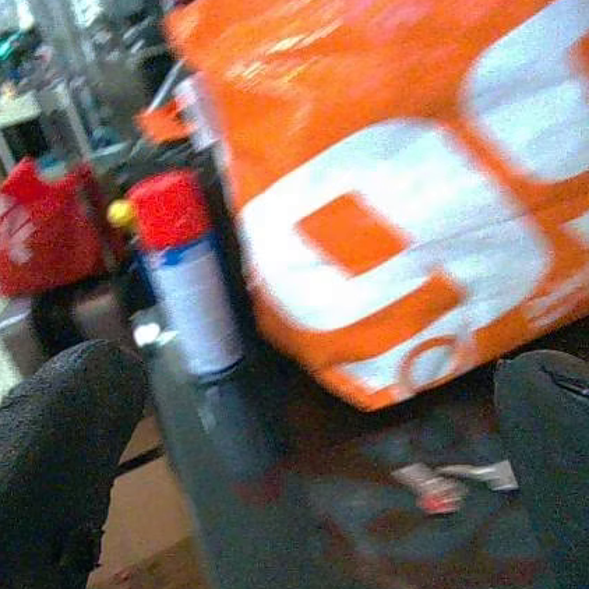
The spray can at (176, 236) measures 0.064 m across.
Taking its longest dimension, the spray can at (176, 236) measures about 0.204 m.
